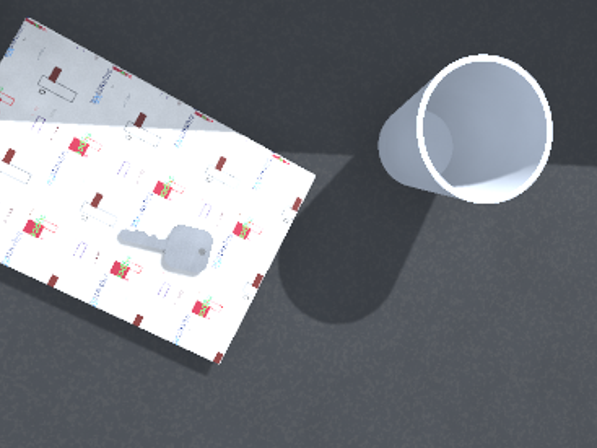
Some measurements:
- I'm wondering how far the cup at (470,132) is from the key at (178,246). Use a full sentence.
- From the key at (178,246) to the cup at (470,132) it is 185 mm.
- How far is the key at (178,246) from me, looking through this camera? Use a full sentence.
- The distance between the lens and the key at (178,246) is 331 mm.
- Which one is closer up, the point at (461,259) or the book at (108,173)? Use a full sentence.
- Depth-wise, of the point at (461,259) and the book at (108,173), the nearer is the book at (108,173).
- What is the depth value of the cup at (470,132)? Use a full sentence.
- The range from the camera to the cup at (470,132) is 355 mm.
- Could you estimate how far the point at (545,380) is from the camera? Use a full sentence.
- The range from the camera to the point at (545,380) is 397 mm.
